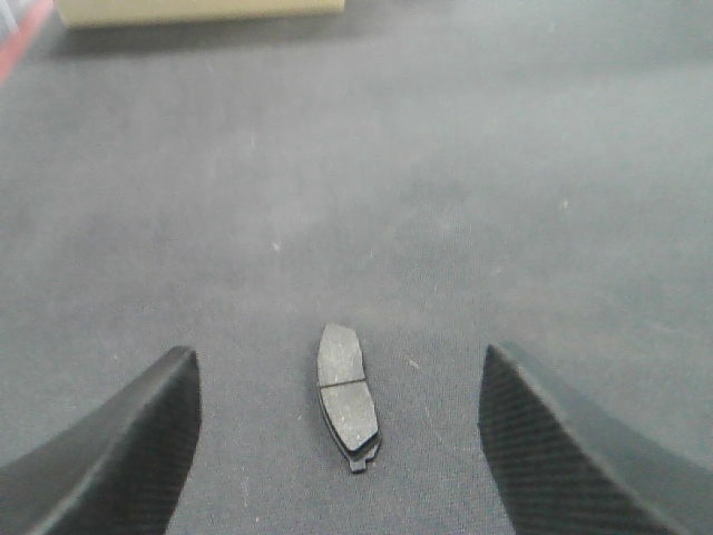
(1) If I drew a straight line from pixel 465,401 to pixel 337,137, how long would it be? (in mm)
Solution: 352 mm
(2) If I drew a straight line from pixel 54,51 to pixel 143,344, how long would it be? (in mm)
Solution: 611 mm
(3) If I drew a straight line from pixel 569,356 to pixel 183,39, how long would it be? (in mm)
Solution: 716 mm
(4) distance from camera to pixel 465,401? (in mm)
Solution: 381 mm
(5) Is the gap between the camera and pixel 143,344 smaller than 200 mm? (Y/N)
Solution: N
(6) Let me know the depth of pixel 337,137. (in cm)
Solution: 63.1 cm
